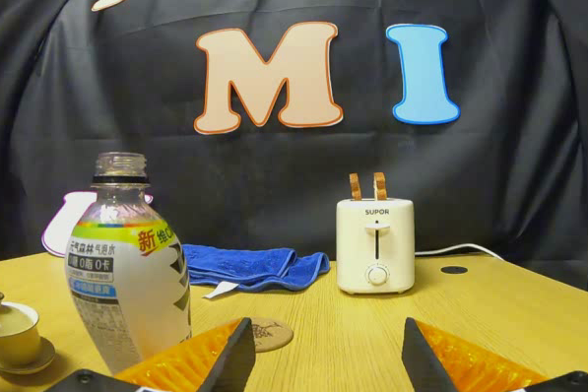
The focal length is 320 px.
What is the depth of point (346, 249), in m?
0.485
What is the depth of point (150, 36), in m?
0.742
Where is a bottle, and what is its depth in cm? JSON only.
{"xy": [126, 275], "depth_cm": 10.9}
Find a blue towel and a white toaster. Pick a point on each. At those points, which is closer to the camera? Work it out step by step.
Blue towel: pixel (262, 270), depth ≈ 57.8 cm
White toaster: pixel (371, 221), depth ≈ 46.8 cm
Compare the depths: 46.8 < 57.8
Closer: white toaster
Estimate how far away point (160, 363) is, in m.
0.091
